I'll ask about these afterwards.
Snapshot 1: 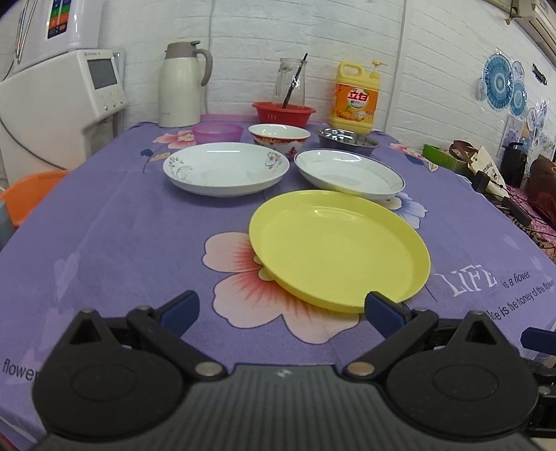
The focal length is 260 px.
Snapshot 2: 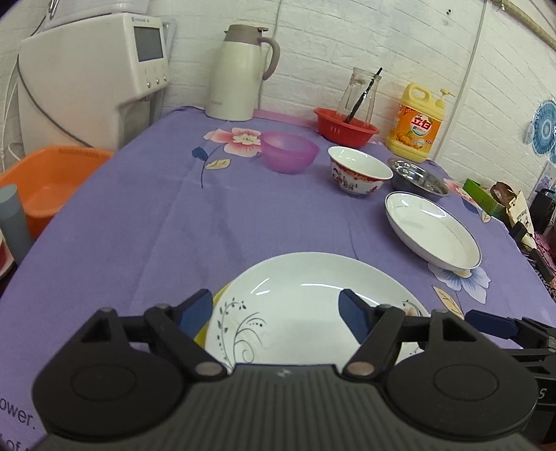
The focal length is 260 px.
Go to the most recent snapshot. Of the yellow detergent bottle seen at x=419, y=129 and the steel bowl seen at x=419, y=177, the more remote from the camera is the yellow detergent bottle.
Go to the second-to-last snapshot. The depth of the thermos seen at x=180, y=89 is 23 inches.
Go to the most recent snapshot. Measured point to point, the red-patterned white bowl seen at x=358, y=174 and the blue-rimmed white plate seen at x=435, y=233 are 6 inches apart.
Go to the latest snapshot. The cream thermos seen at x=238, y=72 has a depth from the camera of 21 inches.
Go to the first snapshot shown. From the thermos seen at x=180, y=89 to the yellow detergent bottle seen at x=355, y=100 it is 21 inches.
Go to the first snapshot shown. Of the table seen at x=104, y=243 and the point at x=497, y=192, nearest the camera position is the table seen at x=104, y=243.
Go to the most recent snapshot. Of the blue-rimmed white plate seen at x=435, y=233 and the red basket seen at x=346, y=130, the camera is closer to the blue-rimmed white plate.
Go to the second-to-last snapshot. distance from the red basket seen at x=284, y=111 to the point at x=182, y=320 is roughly 25 inches
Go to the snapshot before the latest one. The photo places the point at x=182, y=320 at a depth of 4 inches.
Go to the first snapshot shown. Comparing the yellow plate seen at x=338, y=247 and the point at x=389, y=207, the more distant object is the point at x=389, y=207.
